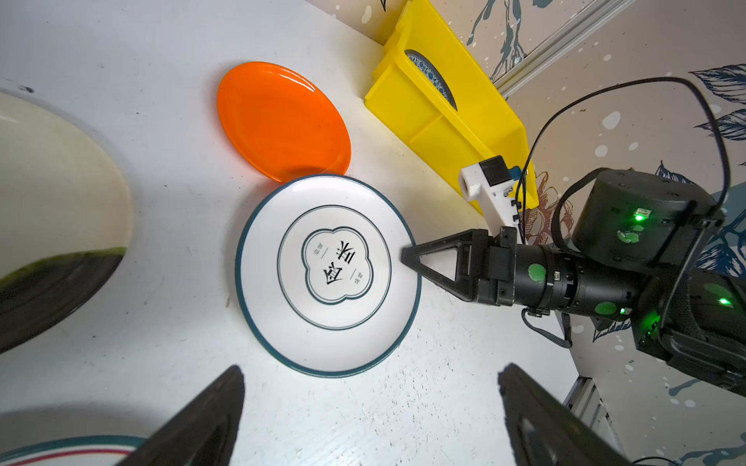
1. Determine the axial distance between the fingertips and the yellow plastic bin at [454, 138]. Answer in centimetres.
36.8 centimetres
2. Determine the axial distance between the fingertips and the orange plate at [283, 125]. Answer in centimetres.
25.7 centimetres
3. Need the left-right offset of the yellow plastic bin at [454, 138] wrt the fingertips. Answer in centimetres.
right: 13.3 centimetres
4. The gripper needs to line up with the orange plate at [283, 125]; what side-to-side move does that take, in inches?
left: 4.0 inches
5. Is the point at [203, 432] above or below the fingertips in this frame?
below
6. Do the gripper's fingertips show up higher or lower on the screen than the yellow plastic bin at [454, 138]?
lower
